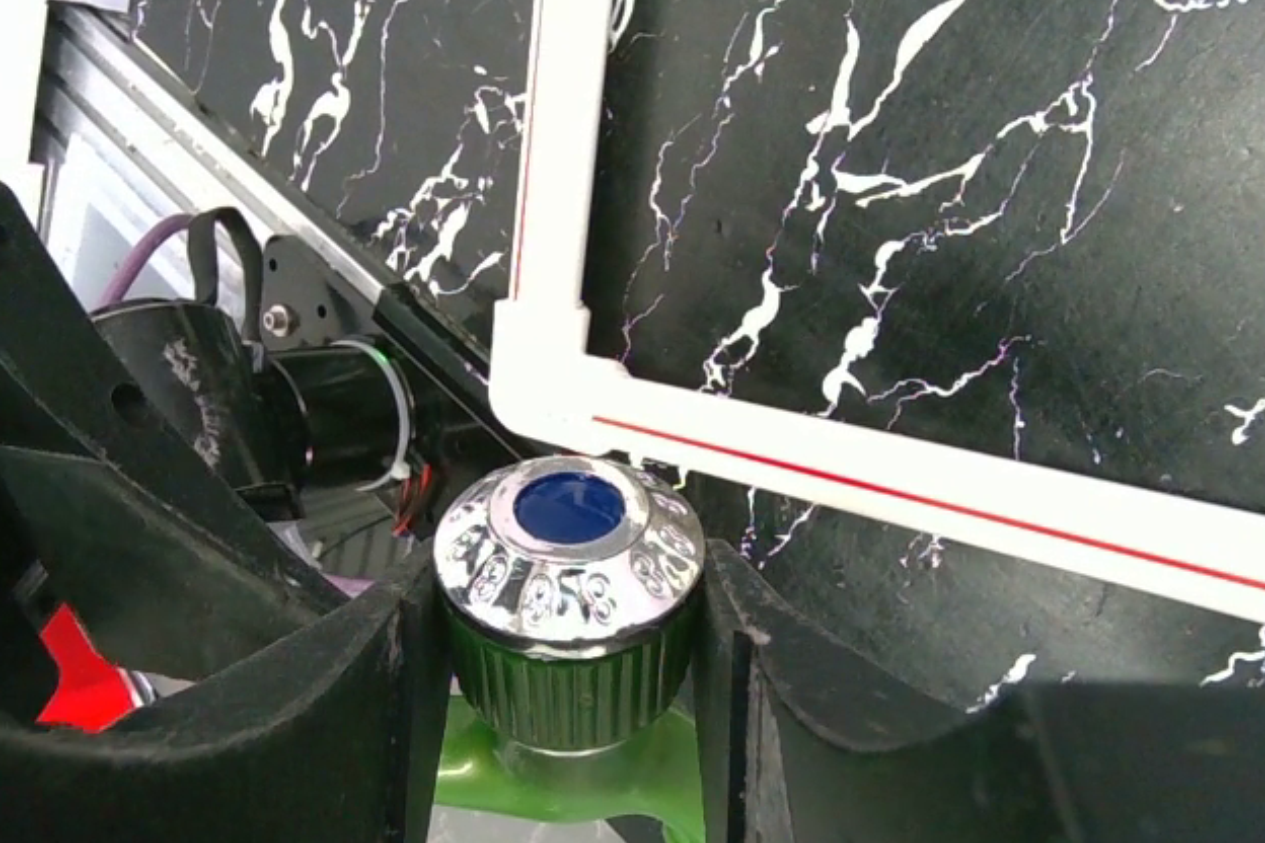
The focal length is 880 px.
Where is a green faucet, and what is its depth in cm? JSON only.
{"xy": [570, 538], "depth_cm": 12.0}
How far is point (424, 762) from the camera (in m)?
0.122
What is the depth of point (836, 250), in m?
0.266
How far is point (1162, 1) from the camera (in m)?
0.211
